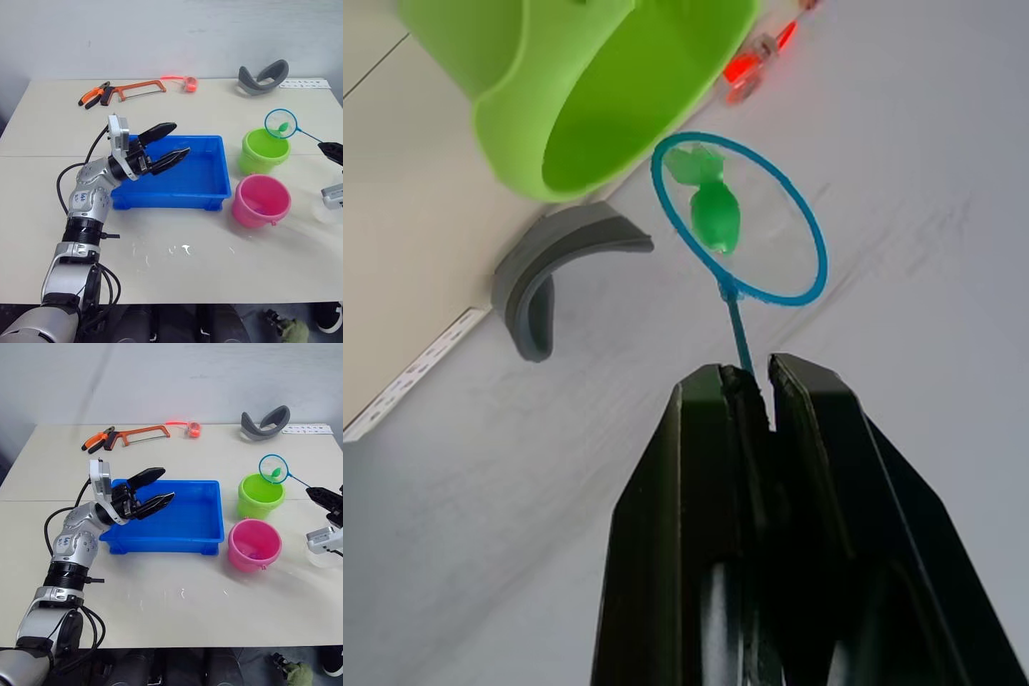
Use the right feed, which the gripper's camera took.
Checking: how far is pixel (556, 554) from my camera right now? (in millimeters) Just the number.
626
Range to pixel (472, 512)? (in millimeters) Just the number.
623
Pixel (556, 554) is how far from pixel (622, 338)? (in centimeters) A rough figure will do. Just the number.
25
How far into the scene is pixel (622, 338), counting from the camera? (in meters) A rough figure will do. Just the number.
0.61
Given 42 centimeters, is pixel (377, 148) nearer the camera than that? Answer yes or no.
Yes.
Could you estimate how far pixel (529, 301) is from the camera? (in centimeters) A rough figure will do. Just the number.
55
